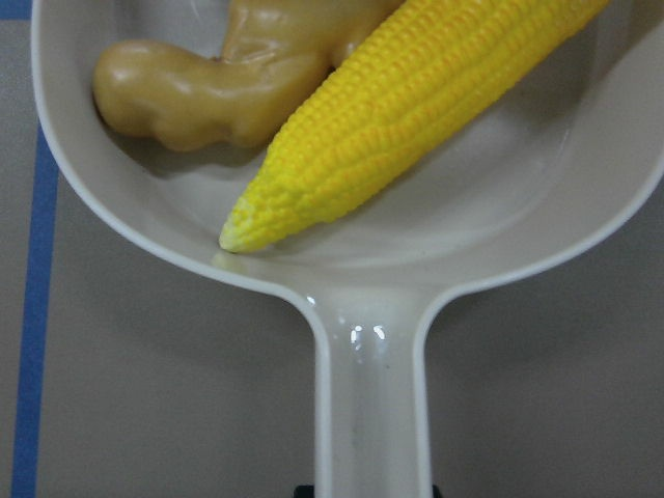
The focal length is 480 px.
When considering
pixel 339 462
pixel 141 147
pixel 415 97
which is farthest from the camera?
pixel 141 147

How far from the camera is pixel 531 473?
0.647 ft

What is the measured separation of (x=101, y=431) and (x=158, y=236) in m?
0.095

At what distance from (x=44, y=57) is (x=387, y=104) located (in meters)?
0.112

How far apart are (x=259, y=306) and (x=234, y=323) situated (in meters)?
0.012

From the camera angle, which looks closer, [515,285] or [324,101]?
[324,101]

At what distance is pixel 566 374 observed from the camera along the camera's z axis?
20.0 centimetres

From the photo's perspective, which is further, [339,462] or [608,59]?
[608,59]

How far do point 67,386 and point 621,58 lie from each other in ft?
0.864

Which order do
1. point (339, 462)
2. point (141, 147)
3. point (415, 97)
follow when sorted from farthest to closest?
1. point (141, 147)
2. point (415, 97)
3. point (339, 462)

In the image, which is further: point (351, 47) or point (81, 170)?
point (351, 47)

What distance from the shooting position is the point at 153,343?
19.9 centimetres

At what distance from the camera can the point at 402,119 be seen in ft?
0.544

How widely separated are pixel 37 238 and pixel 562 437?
0.232m

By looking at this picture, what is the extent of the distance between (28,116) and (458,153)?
182 mm

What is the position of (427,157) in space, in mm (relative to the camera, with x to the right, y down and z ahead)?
(40, -39, 200)

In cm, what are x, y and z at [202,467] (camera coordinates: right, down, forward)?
(-5.3, 8.7, 19.6)

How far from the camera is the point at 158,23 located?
0.644 ft

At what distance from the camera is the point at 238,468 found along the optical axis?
0.642 feet

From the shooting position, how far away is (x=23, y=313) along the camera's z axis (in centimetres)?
19.9

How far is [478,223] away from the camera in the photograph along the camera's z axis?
0.199 m

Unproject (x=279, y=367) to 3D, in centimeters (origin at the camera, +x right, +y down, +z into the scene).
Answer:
(-2.2, 4.8, 19.8)

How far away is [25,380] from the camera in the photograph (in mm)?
197
